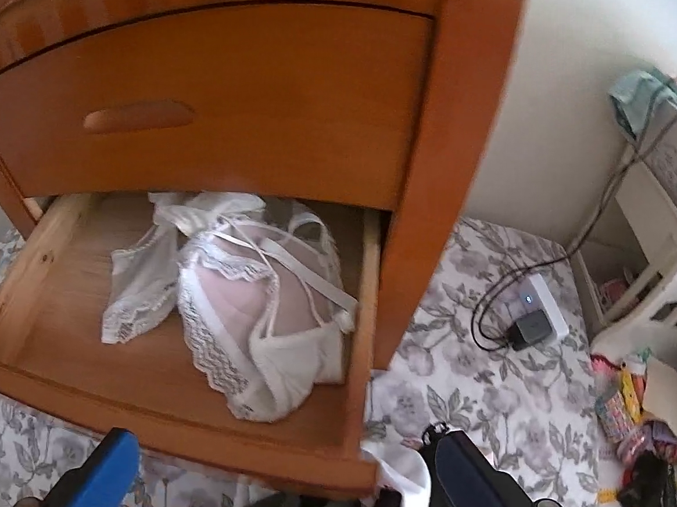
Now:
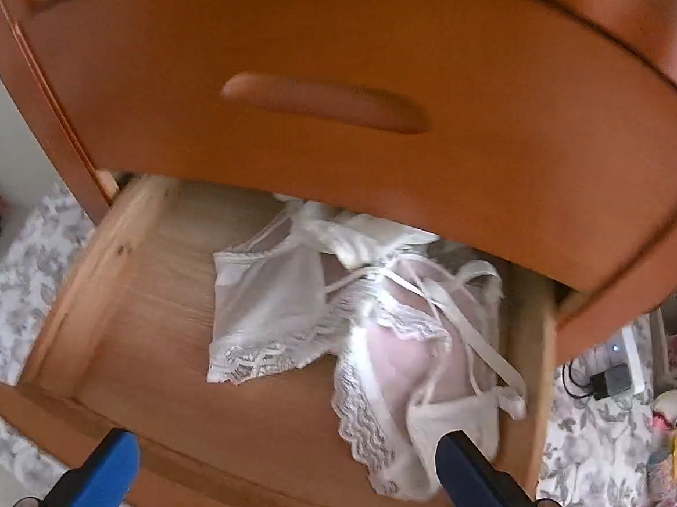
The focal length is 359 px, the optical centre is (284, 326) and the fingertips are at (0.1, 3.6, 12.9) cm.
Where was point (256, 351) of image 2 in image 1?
[132, 310]
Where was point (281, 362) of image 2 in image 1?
[152, 317]
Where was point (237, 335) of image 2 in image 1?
[119, 302]
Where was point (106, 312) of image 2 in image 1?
[36, 306]
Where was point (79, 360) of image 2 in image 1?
[16, 341]
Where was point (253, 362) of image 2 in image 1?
[130, 319]
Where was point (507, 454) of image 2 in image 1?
[351, 374]
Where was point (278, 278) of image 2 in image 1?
[150, 257]
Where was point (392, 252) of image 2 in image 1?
[221, 218]
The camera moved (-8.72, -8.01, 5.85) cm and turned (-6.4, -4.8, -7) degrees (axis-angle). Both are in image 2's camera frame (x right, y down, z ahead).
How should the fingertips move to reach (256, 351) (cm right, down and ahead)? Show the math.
In image 1: (132, 310)
Lens distortion: small
Without the rotation = (132, 310) rotated by (6.4, 4.8, 7) degrees = (170, 254)
Parallax in y = 254 - 351 = -97 px
Pixels from centre = 254 - 326 = -72 px
Depth = (focal length × move down - pixels from centre × move ahead) / parallax = (359 × (-8.01) - (-72) × 5.85) / (-97) = (-2875.59 - (-421.2)) / (-97) = -2454.39 / (-97) = 25.3 cm
Right of the camera = (x - centre x) × depth / focal length = (256 - 284) × 25.3 / 359 = -2.0 cm
Down from the camera = (y - centre y) × depth / focal length = (351 - 326) × 25.3 / 359 = 1.8 cm
From the fingertips = (right, down, depth) - fingertips = (-2.0, 1.8, 25.3) - (0.1, 3.6, 12.9) = (-2.1, -1.8, 12.4) cm
Between the fingers? no
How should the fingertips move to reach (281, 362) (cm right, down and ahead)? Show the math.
In image 1: (152, 317)
Lens distortion: small
Without the rotation = (152, 317) rotated by (6.4, 4.8, 7) degrees = (188, 263)
Parallax in y = 263 - 362 = -99 px
Pixels from centre = 263 - 326 = -63 px
Depth = (focal length × move down - pixels from centre × move ahead) / parallax = (359 × (-8.01) - (-63) × 5.85) / (-99) = (-2875.59 - (-368.55)) / (-99) = -2507.04 / (-99) = 25.3 cm
Right of the camera = (x - centre x) × depth / focal length = (281 - 284) × 25.3 / 359 = -0.2 cm
Down from the camera = (y - centre y) × depth / focal length = (362 - 326) × 25.3 / 359 = 2.5 cm
From the fingertips = (right, down, depth) - fingertips = (-0.2, 2.5, 25.3) - (0.1, 3.6, 12.9) = (-0.3, -1.1, 12.4) cm
Between the fingers? no
